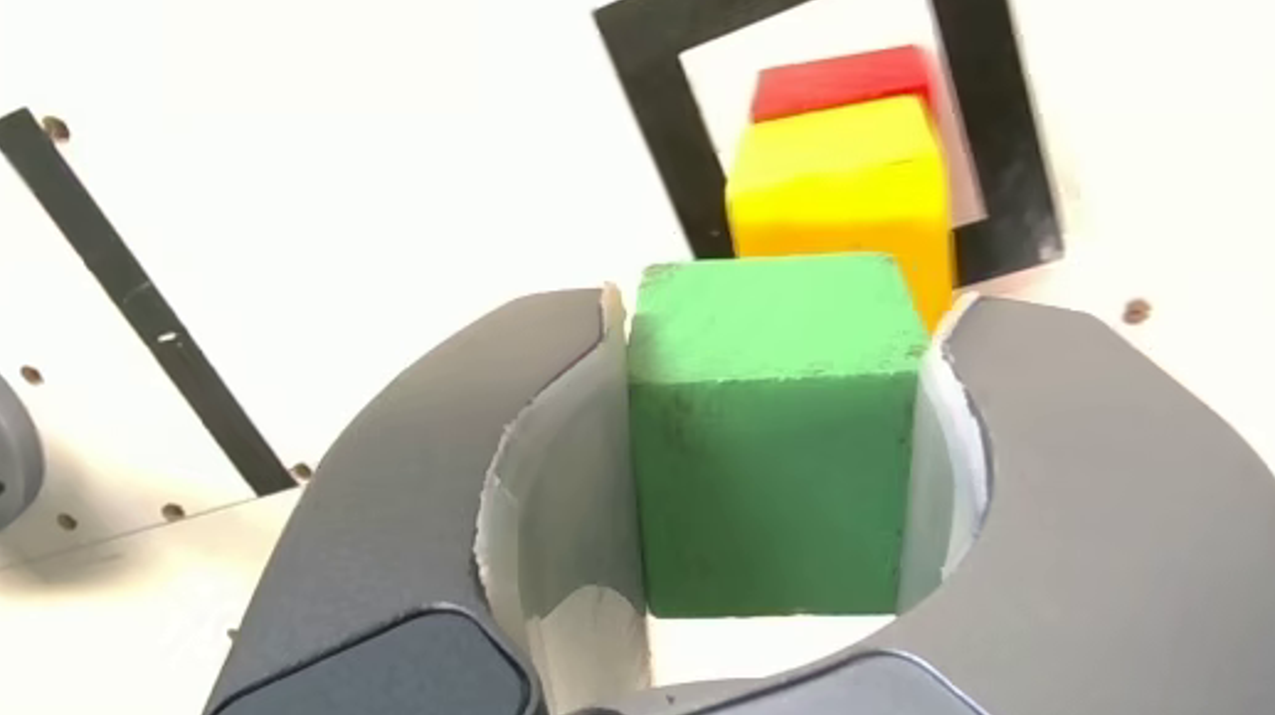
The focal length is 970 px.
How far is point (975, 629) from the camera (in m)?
0.064
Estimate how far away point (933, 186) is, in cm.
17.7
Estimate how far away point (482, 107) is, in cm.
26.7
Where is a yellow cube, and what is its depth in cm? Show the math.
Pixel: (824, 181)
Opposite edges: (734, 233), (947, 209)
Size in the image = sqrt((947 - 734)^2 + (233 - 209)^2) = 214 px
Physical size: about 4.0 cm
Depth = focal length * physical size / size in the image = 970 * 4.0 / 214 = 18.1 cm
